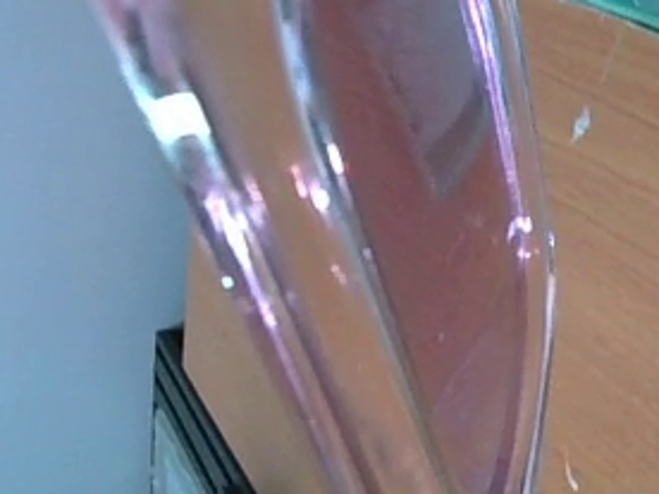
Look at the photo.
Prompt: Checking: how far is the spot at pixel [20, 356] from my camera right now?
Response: It's about 800 millimetres away.

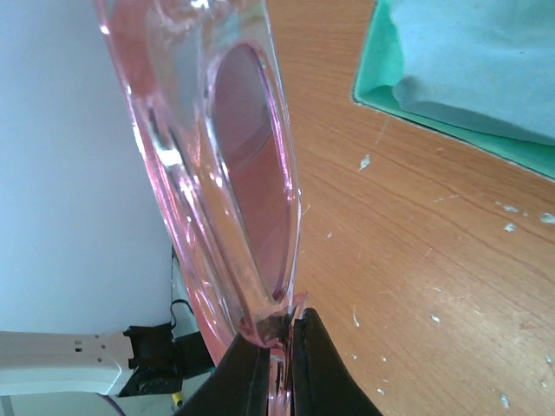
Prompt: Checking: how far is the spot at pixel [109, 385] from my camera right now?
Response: It's about 409 millimetres away.

